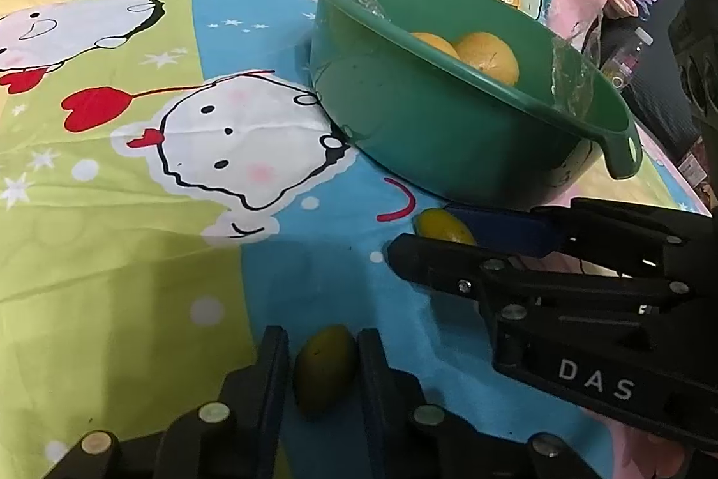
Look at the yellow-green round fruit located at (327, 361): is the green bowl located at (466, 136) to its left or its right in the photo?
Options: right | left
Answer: right
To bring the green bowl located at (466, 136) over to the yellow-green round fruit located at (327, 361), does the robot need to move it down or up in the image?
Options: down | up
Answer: down
